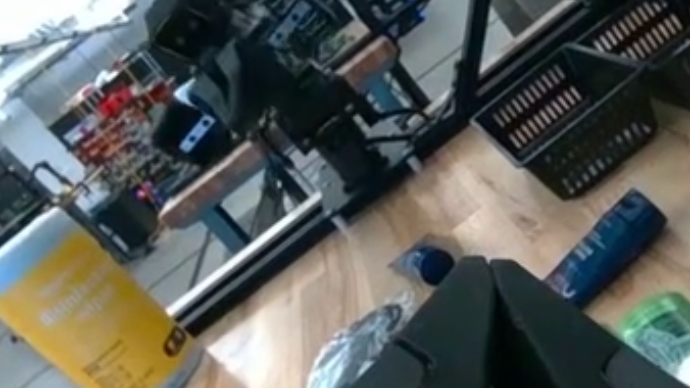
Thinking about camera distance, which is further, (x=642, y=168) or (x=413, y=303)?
(x=413, y=303)

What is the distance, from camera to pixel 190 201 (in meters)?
1.848

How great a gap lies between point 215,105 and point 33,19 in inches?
189.38

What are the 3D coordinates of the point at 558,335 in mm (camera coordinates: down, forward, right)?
(16, 74, 25)

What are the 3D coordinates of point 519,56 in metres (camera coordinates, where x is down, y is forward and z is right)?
(-0.169, 0.788, 0.214)

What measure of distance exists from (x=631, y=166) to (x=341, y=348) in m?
0.251

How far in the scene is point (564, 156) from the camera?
17.79 inches

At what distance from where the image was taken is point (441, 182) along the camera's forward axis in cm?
67.7

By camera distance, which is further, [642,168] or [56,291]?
[56,291]

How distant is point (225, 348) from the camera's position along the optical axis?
71.5 cm

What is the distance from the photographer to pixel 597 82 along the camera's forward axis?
54.1cm

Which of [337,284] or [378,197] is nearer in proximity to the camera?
[337,284]

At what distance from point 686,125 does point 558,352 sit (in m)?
0.440

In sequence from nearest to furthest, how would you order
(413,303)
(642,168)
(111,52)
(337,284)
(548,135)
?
(642,168) < (413,303) < (548,135) < (337,284) < (111,52)

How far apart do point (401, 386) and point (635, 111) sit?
0.437 metres

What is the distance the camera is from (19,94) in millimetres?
5063

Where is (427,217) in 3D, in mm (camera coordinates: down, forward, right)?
(22, 629, 80)

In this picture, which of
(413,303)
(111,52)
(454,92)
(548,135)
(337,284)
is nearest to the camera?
(413,303)

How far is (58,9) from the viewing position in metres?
4.760

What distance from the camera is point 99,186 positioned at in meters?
5.277

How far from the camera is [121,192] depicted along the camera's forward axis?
5.341m

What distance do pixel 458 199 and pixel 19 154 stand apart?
5124mm

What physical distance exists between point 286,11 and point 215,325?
0.413 meters
